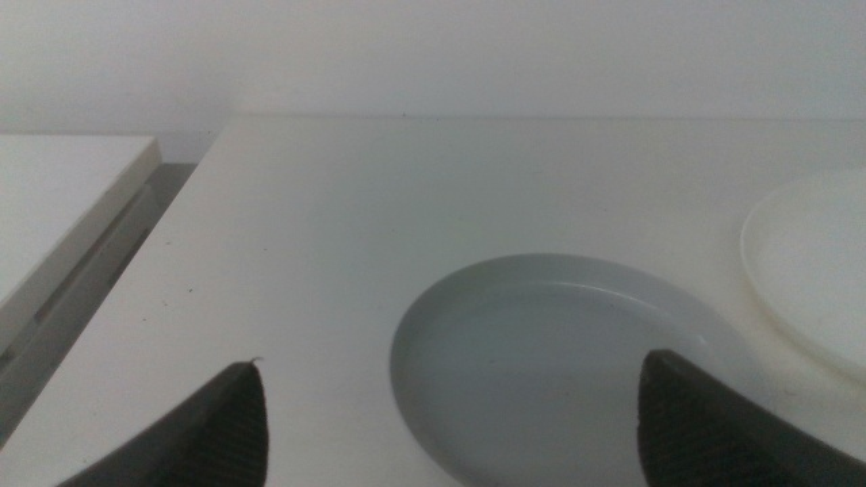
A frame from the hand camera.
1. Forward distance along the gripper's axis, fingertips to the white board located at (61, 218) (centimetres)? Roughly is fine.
32 centimetres.
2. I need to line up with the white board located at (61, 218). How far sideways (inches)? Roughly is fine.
Left 11 inches.
